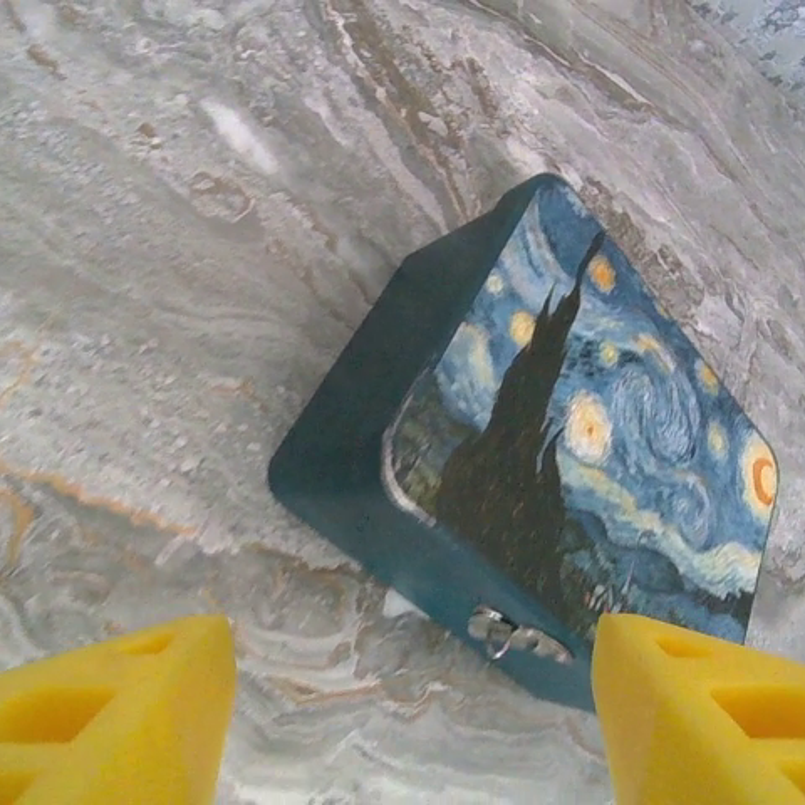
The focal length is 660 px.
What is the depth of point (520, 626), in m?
0.20
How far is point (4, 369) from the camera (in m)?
0.18
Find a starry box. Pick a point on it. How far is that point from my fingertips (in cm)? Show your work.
Where the fingertips would meet: pixel (405, 646), depth ≈ 9.3 cm
Starry box: pixel (520, 445), depth ≈ 19.0 cm
Forward = object depth − fingertip depth = 19.0 − 9.3 = 9.7 cm
Right of the fingertips ≈ 3.5 cm
Down from the fingertips ≈ -2.2 cm
Straight-line distance = √(forward² + right² + down²) = √(9.7² + 3.5² + (-2.2)²) = 10.5 cm
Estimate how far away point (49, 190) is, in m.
0.19
